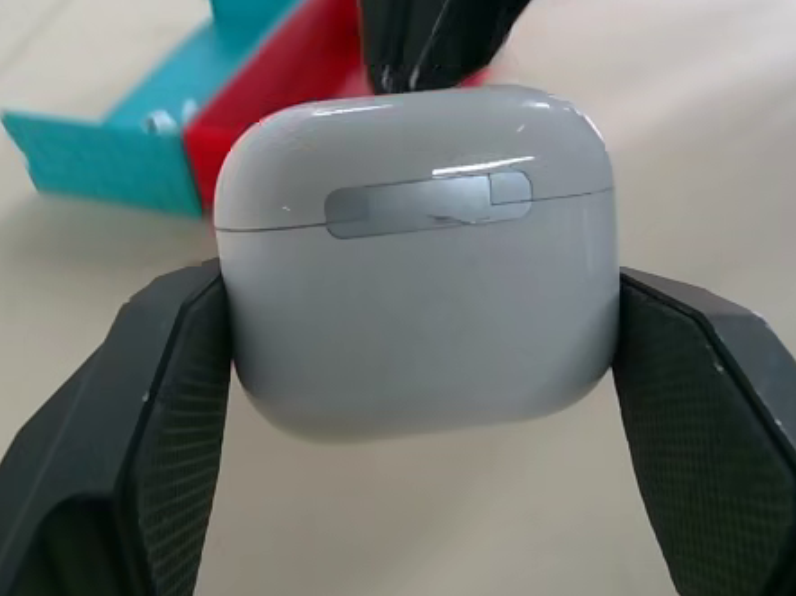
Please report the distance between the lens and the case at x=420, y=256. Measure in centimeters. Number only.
9

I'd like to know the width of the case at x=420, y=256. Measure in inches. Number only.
2

